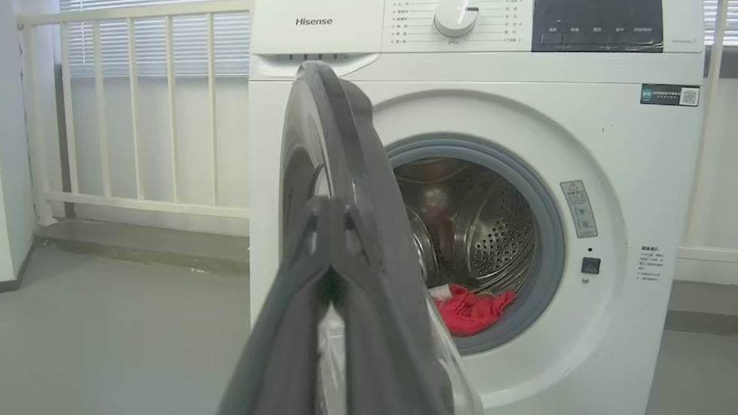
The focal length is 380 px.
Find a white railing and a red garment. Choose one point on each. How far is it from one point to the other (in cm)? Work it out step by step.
White railing: pixel (234, 5), depth ≈ 138.5 cm
Red garment: pixel (471, 310), depth ≈ 62.1 cm
Offset across the image ≈ 101.4 cm
Depth offset = 138.5 - 62.1 = 76.4 cm
Total distance = sqrt(offset across the image^2 + depth offset^2) = sqrt(101.4^2 + 76.4^2) = 127.0 cm
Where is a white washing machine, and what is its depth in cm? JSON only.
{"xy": [529, 78], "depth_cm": 49.7}
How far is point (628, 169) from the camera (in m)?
0.480
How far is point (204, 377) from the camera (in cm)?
99.5
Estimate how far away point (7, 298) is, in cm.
138.8
